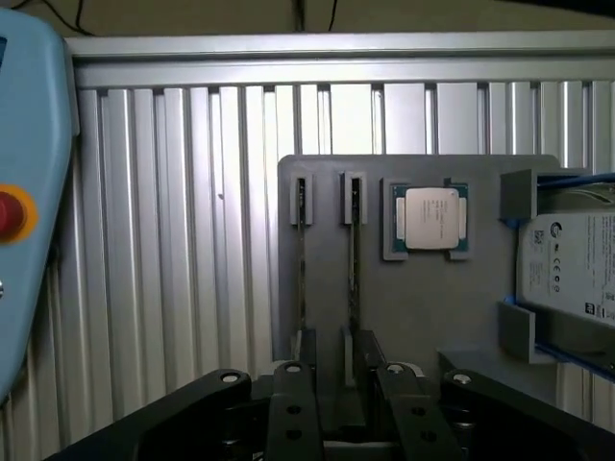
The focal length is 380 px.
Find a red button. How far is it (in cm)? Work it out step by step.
Pixel: (17, 213)
Edges: (12, 196), (12, 236)
Apparent span = 236 − 196 = 40 px
Real span ≈ 2.5 cm
Depth = focal length × real span / apparent span = 380 × 2.5 / 40 = 23.8 cm
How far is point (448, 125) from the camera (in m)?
0.28
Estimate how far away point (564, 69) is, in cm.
28.2
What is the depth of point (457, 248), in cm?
26.4
